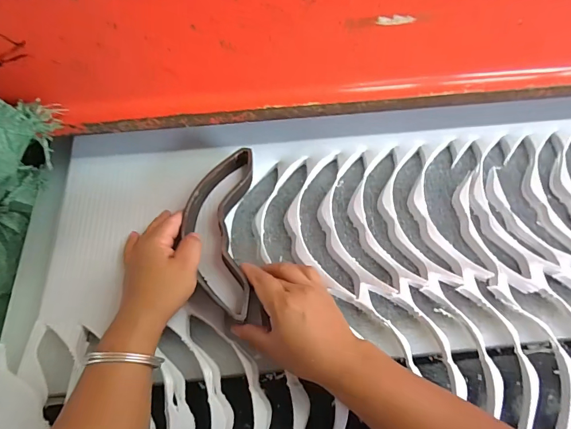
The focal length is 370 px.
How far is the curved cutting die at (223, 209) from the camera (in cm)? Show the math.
Edge pixels: (240, 148), (237, 320)
True size: about 19.8 cm
Apparent size = sqrt((240 - 237)^2 + (320 - 148)^2) = 172 px
Depth = focal length * true size / apparent size = 370 * 19.8 / 172 = 42.6 cm
